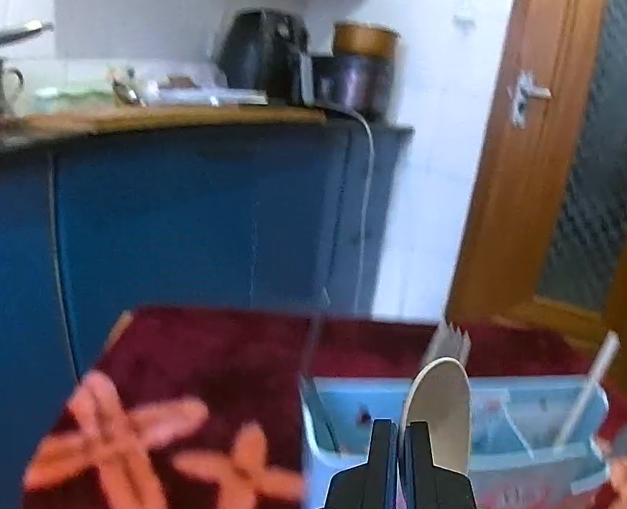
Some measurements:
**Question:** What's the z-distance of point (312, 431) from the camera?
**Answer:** The camera is 0.196 m from point (312, 431).

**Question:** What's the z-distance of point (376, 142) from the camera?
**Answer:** The camera is 1.361 m from point (376, 142).

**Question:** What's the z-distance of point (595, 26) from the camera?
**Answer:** The camera is 1.039 m from point (595, 26).

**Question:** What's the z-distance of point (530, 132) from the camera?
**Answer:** The camera is 1.223 m from point (530, 132).

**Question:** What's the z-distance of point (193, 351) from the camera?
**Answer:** The camera is 0.422 m from point (193, 351).

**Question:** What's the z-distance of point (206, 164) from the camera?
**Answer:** The camera is 0.781 m from point (206, 164).

